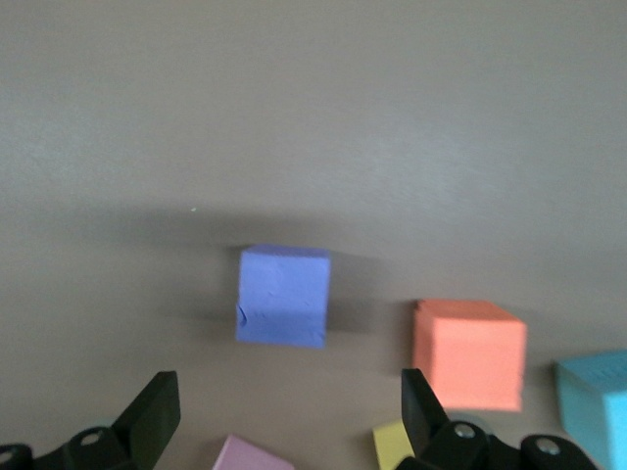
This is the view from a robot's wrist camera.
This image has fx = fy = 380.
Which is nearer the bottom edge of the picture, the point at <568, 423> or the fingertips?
the point at <568, 423>

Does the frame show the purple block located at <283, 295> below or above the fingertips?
above

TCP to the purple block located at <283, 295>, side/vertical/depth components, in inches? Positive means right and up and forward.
-0.4, +0.4, +3.5

